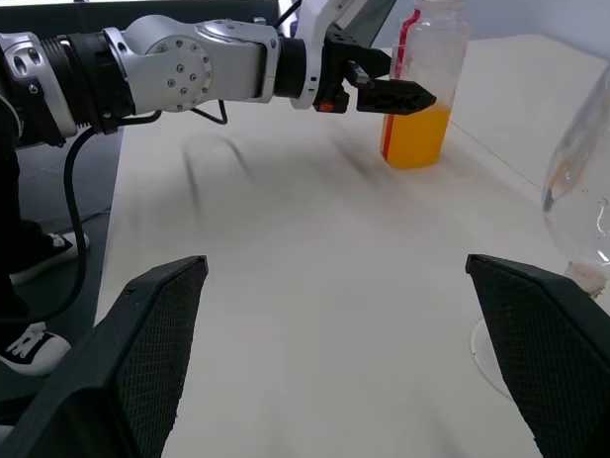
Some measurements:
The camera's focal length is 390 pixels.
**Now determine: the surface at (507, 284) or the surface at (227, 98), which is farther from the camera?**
surface at (227, 98)

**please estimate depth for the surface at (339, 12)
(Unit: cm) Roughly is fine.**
31

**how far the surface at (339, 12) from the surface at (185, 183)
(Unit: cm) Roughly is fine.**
20

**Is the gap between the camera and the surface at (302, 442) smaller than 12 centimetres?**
no

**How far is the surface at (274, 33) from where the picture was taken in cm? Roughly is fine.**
31

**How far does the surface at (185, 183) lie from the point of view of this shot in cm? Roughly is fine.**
37

